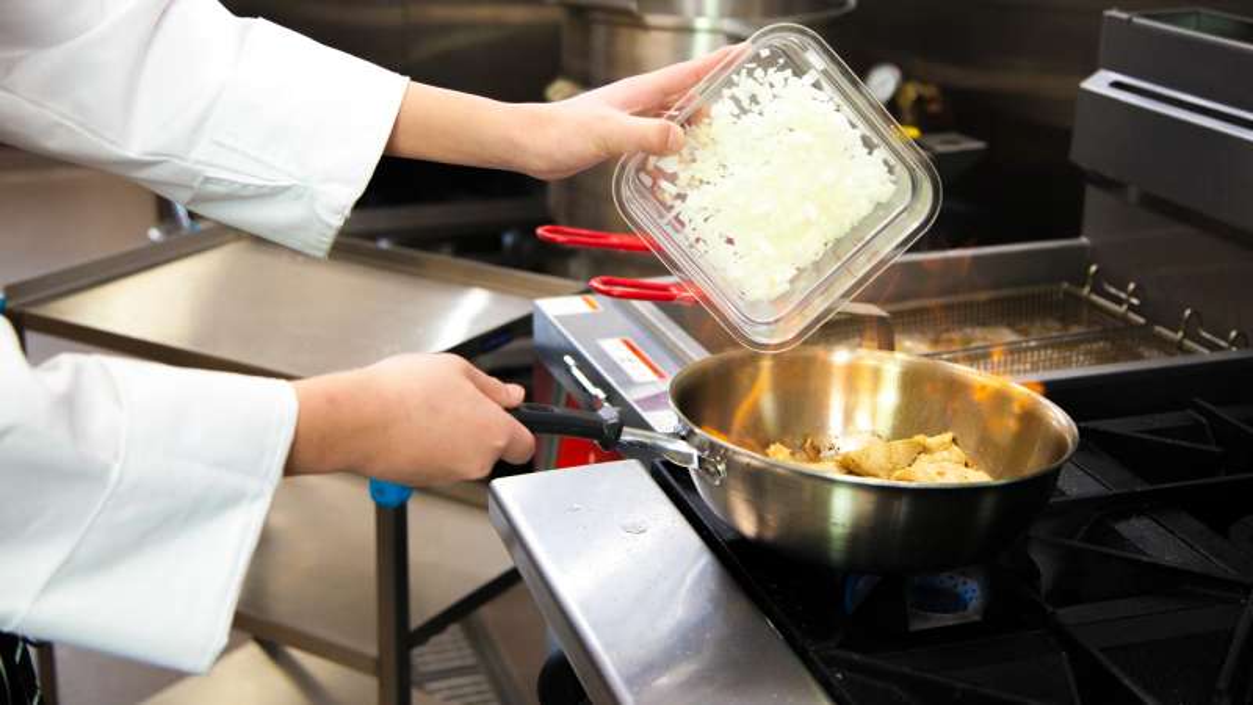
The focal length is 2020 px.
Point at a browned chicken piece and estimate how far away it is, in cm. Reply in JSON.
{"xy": [940, 472], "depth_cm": 120.5}
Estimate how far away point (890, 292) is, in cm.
160.9
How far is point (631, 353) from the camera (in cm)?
152.2
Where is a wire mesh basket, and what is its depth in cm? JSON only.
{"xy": [1067, 353], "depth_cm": 155.2}
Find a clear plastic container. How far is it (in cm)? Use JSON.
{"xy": [838, 257], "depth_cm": 135.7}
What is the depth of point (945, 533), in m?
1.138
